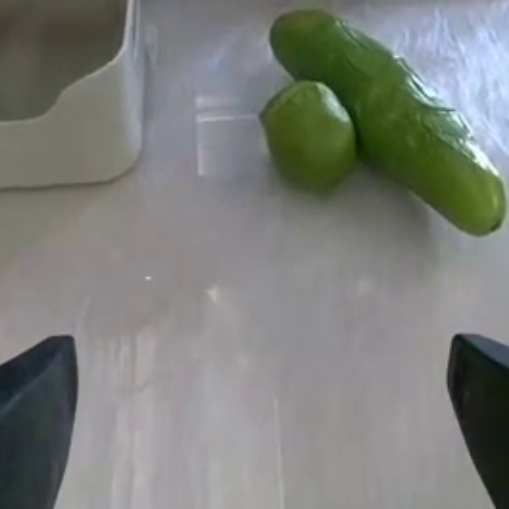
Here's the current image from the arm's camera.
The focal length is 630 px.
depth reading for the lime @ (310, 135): 30.0 centimeters.
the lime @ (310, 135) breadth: 4.2 centimeters.
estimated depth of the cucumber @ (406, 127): 29.7 centimeters.
